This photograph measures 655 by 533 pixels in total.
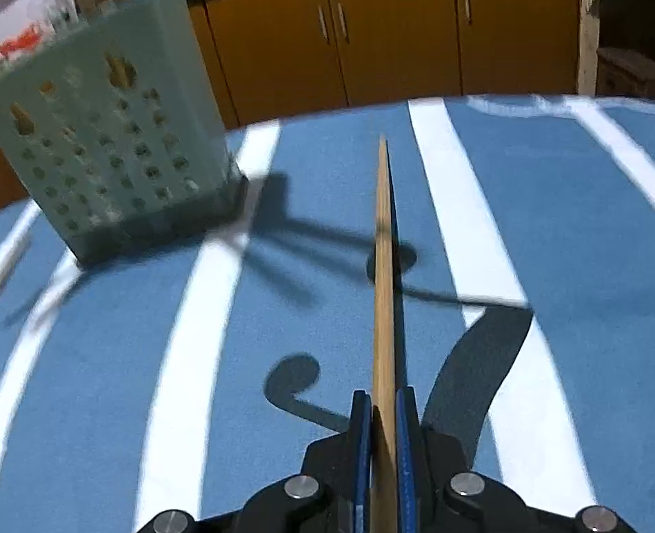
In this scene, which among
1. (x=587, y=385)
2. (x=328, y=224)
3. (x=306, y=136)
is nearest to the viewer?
(x=587, y=385)

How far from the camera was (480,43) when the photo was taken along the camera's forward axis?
1.17 metres

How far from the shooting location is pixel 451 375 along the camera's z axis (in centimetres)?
14.8

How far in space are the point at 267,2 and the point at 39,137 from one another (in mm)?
1187

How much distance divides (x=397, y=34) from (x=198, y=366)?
1287mm

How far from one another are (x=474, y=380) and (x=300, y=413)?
0.07 metres

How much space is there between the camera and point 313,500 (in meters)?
0.07

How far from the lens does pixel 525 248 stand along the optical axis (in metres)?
0.19

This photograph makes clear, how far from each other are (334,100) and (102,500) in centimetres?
138.1

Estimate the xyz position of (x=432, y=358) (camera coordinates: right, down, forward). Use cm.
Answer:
(4.0, 3.5, 15.5)

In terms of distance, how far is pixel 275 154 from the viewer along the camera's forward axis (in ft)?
1.00

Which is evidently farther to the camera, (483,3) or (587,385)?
(483,3)

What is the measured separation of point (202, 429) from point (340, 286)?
8.8 centimetres

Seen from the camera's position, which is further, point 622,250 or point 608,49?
point 608,49

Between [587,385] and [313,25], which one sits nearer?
[587,385]

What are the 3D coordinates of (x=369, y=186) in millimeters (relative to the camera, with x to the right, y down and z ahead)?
(25, -48, 250)

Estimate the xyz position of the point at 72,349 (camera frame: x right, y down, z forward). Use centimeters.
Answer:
(-14.6, 4.3, 20.6)

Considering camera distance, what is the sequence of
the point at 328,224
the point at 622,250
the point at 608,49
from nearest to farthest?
the point at 622,250 → the point at 328,224 → the point at 608,49

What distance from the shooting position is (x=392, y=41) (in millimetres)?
1194

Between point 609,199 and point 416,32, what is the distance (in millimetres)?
1194

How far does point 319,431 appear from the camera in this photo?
0.14 m

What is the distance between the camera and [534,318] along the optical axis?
0.16m

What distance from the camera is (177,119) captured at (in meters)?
0.20
